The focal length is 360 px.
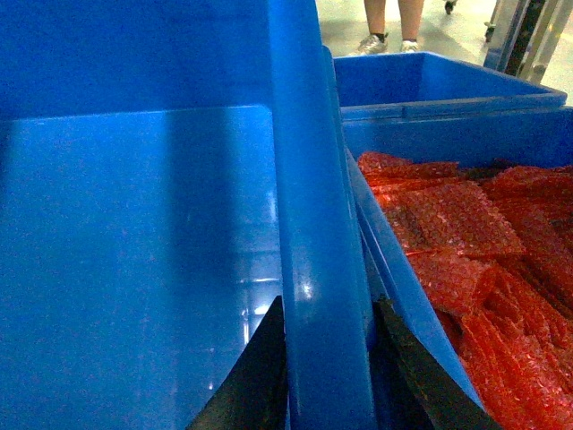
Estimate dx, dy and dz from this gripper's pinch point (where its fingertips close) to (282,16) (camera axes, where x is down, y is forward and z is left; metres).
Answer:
(-0.088, 0.011, 0.012)

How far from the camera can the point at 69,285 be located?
232mm

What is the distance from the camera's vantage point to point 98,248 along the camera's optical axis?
0.243 meters

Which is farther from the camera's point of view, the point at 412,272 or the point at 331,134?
the point at 412,272

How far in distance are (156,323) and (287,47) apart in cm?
18.3

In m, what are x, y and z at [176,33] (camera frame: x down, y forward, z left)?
(-0.116, 0.218, 0.071)

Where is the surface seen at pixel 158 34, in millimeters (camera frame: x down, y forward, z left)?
(-116, 218, 83)

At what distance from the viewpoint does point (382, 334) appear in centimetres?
7.9

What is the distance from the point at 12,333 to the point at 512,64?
881 millimetres

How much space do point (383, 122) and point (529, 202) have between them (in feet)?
0.655

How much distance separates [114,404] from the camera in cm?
19.9

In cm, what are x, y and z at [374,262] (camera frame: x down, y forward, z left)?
(2.6, 23.1, -5.3)

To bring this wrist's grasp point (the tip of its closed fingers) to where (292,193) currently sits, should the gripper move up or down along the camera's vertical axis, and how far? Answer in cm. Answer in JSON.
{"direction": "up", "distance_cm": 3.0}

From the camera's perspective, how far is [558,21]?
2.200 feet

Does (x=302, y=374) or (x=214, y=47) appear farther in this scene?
(x=214, y=47)

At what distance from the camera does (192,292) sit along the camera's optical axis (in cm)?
23.1

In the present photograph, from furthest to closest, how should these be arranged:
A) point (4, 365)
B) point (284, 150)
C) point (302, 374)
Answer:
point (4, 365) → point (284, 150) → point (302, 374)

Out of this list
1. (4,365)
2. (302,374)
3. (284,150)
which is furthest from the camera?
(4,365)

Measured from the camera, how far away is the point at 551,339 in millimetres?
273

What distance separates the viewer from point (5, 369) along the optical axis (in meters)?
0.210

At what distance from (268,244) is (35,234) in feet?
0.539

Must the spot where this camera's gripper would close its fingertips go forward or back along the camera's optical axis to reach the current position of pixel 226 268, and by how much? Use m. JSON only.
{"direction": "forward", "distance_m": 0.136}

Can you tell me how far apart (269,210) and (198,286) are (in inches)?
2.67

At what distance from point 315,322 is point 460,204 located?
38.4 centimetres

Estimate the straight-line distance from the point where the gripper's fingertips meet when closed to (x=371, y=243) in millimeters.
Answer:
163

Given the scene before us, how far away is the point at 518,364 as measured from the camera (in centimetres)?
23.4

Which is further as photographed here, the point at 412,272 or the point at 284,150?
the point at 412,272
